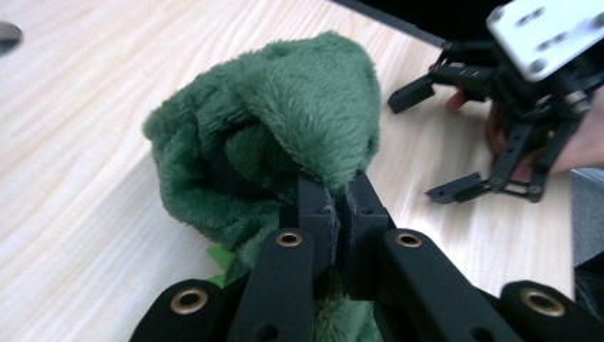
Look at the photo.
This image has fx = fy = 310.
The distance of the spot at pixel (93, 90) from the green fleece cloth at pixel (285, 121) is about 240 millimetres.
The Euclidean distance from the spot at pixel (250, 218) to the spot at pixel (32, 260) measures 153 millimetres.
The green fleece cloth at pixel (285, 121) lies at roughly 94 millimetres from the camera.
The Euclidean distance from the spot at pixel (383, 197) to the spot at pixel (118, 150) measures 208 millimetres.
